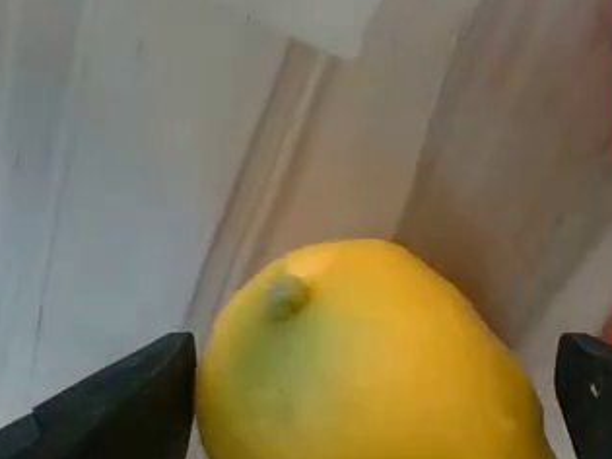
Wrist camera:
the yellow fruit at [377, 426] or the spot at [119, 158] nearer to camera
Of the yellow fruit at [377, 426] and the spot at [119, 158], the camera is closer to the yellow fruit at [377, 426].
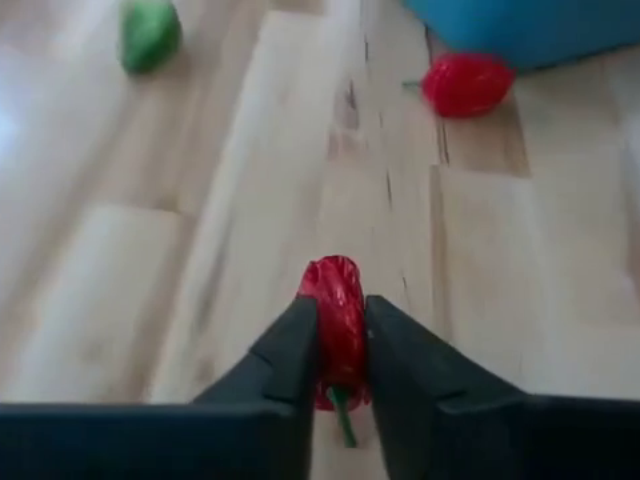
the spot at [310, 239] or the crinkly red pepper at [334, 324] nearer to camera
Of the spot at [310, 239] and the crinkly red pepper at [334, 324], the camera is closer to the crinkly red pepper at [334, 324].
